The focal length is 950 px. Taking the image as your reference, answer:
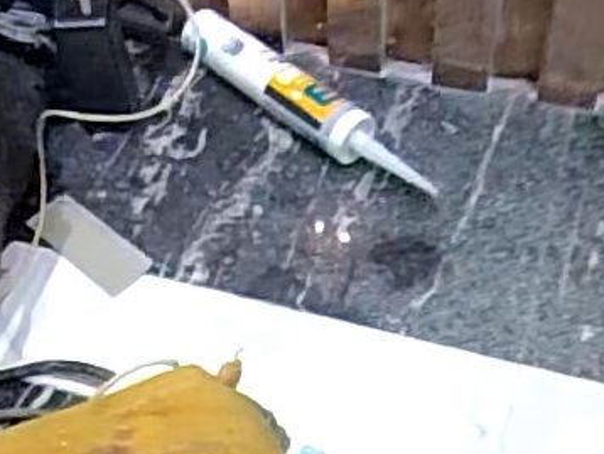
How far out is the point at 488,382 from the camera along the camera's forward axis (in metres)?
0.725

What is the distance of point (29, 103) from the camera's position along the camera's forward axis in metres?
0.862

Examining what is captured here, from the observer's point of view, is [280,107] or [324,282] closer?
[324,282]

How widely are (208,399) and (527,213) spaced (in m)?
0.434

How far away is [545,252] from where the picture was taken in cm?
79.9

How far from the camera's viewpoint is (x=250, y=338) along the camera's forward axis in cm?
75.7

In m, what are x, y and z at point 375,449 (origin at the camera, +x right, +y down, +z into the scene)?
(0.053, 0.161, 0.684)

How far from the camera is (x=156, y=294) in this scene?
78.9 cm

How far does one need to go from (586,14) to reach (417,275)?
0.290m

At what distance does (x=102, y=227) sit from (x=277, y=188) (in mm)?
160

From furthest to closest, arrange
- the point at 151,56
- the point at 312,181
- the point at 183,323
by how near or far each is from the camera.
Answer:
1. the point at 151,56
2. the point at 312,181
3. the point at 183,323

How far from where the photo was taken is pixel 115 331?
0.771 meters

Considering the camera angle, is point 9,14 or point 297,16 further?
point 297,16

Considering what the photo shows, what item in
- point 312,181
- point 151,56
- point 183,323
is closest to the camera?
point 183,323

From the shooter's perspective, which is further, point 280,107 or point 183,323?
point 280,107

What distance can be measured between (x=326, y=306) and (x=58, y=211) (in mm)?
256

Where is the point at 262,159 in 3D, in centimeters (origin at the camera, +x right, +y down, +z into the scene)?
(-3.7, -6.2, 87.7)

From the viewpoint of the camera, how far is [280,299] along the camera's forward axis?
77.8cm

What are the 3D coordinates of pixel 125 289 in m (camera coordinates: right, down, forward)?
(-0.148, 0.052, 0.795)

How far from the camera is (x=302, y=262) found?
0.802m

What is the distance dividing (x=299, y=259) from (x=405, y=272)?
90mm

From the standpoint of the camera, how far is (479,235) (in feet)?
2.676

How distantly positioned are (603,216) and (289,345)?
292 millimetres
